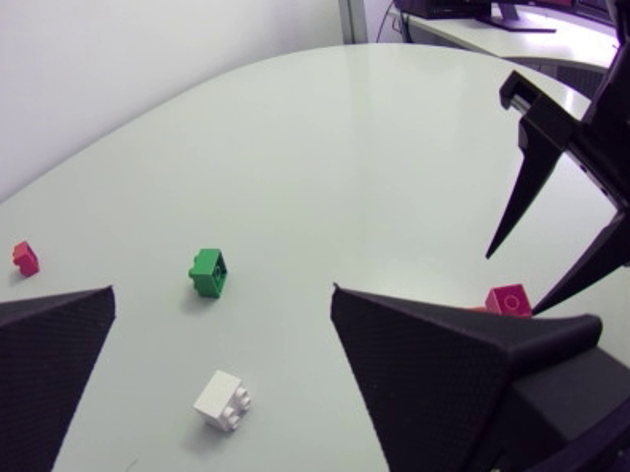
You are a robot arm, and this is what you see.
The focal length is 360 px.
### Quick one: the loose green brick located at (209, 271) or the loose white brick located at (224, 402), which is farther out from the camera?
The loose green brick sits farther back.

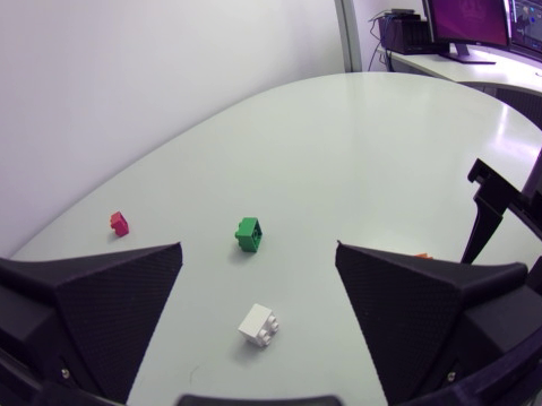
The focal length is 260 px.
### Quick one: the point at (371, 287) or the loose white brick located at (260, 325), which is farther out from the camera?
The loose white brick located at (260, 325) sits farther back.

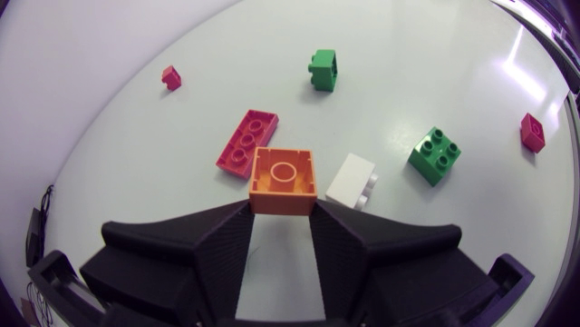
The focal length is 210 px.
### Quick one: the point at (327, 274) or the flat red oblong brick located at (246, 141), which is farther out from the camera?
The flat red oblong brick located at (246, 141) sits farther back.

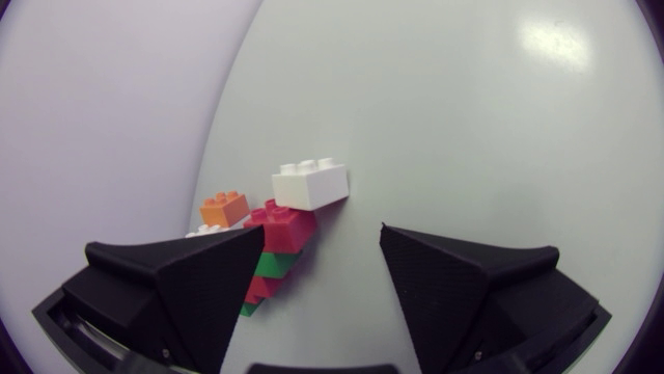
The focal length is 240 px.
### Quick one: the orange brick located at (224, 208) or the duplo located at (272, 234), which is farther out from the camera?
The orange brick sits farther back.

